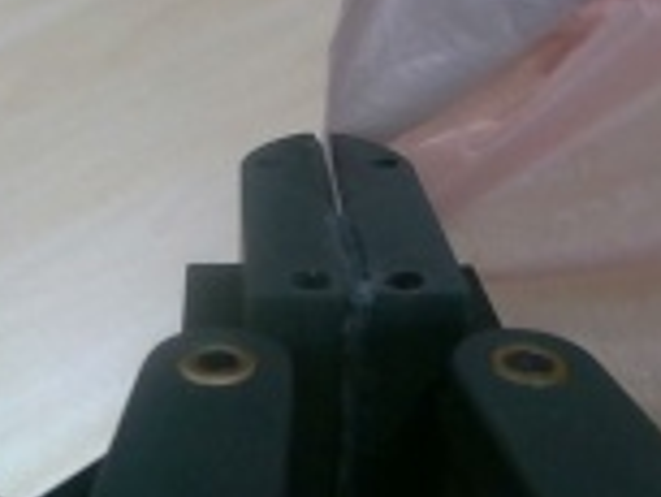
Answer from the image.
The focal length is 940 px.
[INFO] depth of the point at <166, 10>: 37 cm.
[INFO] camera depth of the point at <49, 123>: 33 cm.
[INFO] the point at <226, 451>/the point at <110, 235> closer to camera: The point at <226, 451>.
[INFO] depth of the point at <105, 153>: 34 cm.
[INFO] Euclidean distance the point at <105, 153> to the point at <49, 123>: 2 cm.
[INFO] sensor-to-point at <317, 442> distance: 8 cm.
[INFO] dist the point at <317, 442> to the point at <226, 451>: 2 cm.
